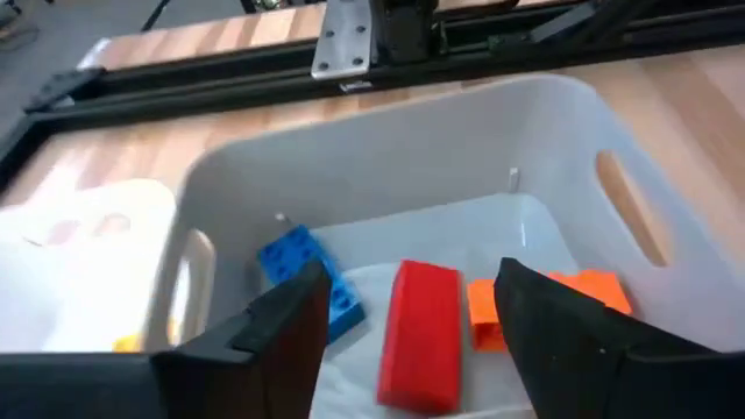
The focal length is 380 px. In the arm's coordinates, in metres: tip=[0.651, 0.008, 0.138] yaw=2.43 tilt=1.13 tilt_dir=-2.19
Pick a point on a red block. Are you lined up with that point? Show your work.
Red block: pixel (419, 339)
Going straight down, the gripper lands at: (431, 369)
Error right in the picture ≈ -0.003 m
Error up in the picture ≈ 0.013 m
Picture right, in the arm's axes = (cos(yaw), sin(yaw)) = (cos(2.43), sin(2.43)) = (-0.757, 0.653)
Picture up, in the arm's axes = (-sin(yaw), cos(yaw)) = (-0.653, -0.757)
Move = error right × picture right + error up × picture up = -0.003 × (-0.757, 0.653) + 0.013 × (-0.653, -0.757) = (-0.006, -0.012) m
New position = tip + move = (0.651, 0.008) + (-0.006, -0.012) = (0.645, -0.004) m
Distance to move = √((-0.006)² + (-0.012)²) = 0.013 m
Lined up (within 0.02 m)? 0.013 < 0.02, so yes
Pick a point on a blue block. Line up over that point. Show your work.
Blue block: pixel (291, 250)
Going straight down, the gripper lands at: (431, 369)
Error right in the picture ≈ -0.072 m
Error up in the picture ≈ 0.071 m
Picture right, in the arm's axes = (cos(yaw), sin(yaw)) = (cos(2.43), sin(2.43)) = (-0.757, 0.653)
Picture up, in the arm's axes = (-sin(yaw), cos(yaw)) = (-0.653, -0.757)
Move = error right × picture right + error up × picture up = -0.072 × (-0.757, 0.653) + 0.071 × (-0.653, -0.757) = (0.008, -0.101) m
New position = tip + move = (0.651, 0.008) + (0.008, -0.101) = (0.659, -0.093) m
Distance to move = √(0.008² + (-0.101)²) = 0.101 m
Already lined up (within 0.02 m)? 0.101 ≥ 0.02, so no
